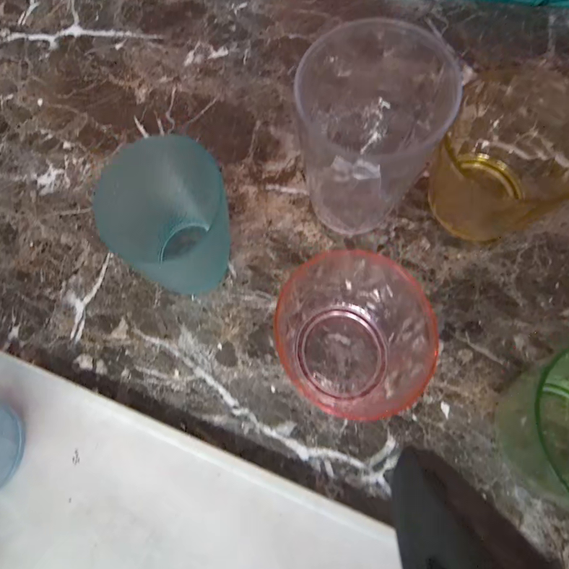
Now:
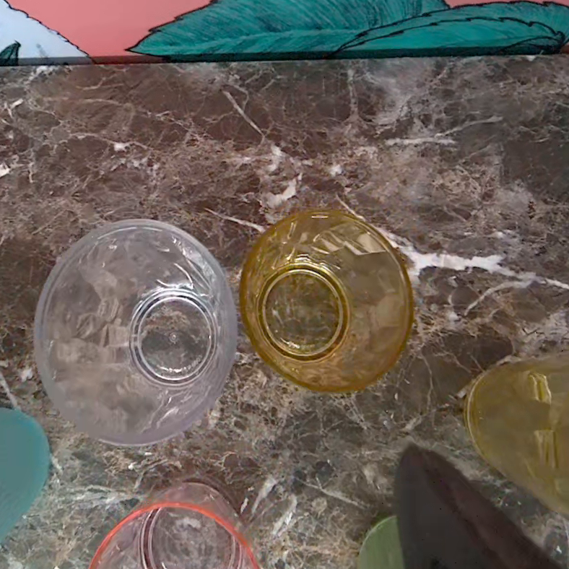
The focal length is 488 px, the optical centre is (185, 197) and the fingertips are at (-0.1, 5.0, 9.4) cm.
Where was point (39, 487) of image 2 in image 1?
[215, 283]
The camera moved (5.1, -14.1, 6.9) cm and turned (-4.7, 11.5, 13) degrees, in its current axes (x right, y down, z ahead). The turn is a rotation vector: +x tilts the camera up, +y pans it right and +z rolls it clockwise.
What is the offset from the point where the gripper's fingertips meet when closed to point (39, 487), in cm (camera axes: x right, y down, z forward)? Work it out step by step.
Match in image 1: (215, 283)
Lens distortion: small
Without the rotation = (215, 283) rotated by (4.7, -11.5, -13) degrees = (132, 245)
Disparity in y = 245 − 487 = -242 px
Pixels from centre = 245 − 197 = 48 px
Depth = (focal length × move down − pixels from centre × move ahead) / disparity = (488 × (-14.1) − 48 × 6.9) / (-242) = (-6880.8 − 331.2) / (-242) = -7212 / (-242) = 29.8 cm
Right of the camera ≈ -8.9 cm
Down from the camera ≈ 16.5 cm
From the fingertips = (right, down, depth) − fingertips = (-8.9, 16.5, 29.8) − (-0.1, 5.0, 9.4) = (-8.8, 11.5, 20.4) cm
Between the fingers? no
